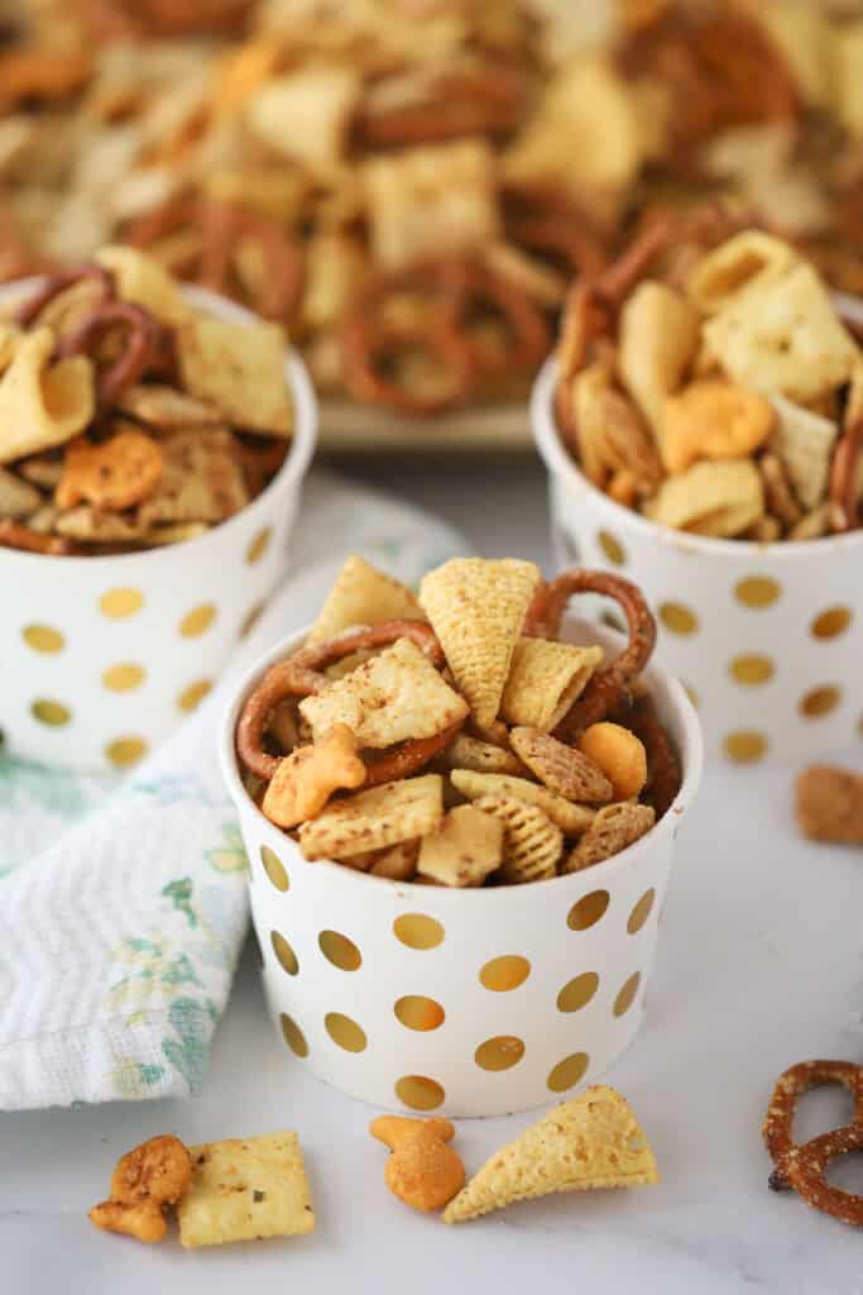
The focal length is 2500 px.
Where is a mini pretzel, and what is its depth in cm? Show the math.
Pixel: (312, 683)
Edge pixels: (236, 721), (441, 667)
Span in pixels = sqrt((441 - 236)^2 + (721 - 667)^2) = 212 px
Physical span: about 3.8 cm
Depth = focal length * physical span / span in pixels = 2500 * 3.8 / 212 = 44.8 cm
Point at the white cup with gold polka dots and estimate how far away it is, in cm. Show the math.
Pixel: (459, 956)
Edge pixels: (264, 983), (656, 928)
Span in pixels = sqrt((656 - 264)^2 + (983 - 928)^2) = 396 px
Physical span: about 7.0 cm
Depth = focal length * physical span / span in pixels = 2500 * 7.0 / 396 = 44.2 cm
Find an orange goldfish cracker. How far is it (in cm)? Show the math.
Pixel: (713, 424)
Edge pixels: (661, 438), (771, 409)
Span in pixels = sqrt((771 - 661)^2 + (438 - 409)^2) = 114 px
Physical span: about 2.3 cm
Depth = focal length * physical span / span in pixels = 2500 * 2.3 / 114 = 50.4 cm
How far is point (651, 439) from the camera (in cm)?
52.2
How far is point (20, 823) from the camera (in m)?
0.52
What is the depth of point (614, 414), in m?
0.52
